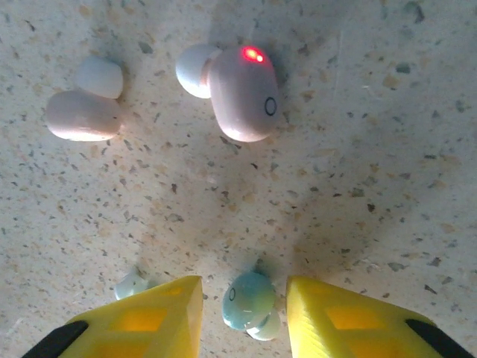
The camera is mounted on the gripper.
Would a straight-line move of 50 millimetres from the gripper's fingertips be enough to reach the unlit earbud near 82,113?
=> nope
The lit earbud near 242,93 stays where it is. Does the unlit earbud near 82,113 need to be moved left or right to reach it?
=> right
